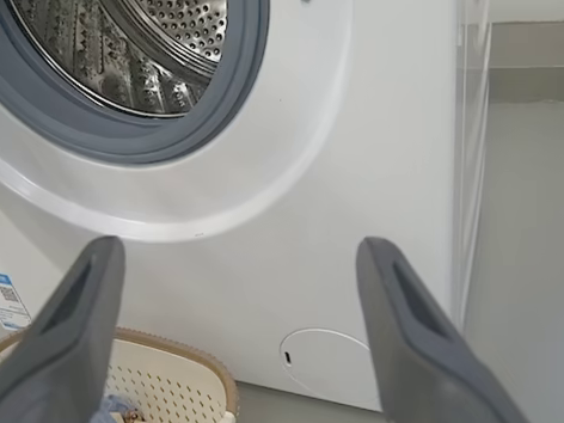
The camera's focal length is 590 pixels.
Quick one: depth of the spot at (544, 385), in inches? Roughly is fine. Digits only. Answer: 24
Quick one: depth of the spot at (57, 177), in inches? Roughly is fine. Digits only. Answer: 22
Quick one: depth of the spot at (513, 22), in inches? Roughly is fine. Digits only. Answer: 44
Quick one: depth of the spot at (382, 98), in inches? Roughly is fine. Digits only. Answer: 15
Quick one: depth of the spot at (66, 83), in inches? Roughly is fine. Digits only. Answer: 21
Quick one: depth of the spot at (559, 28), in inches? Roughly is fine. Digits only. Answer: 42
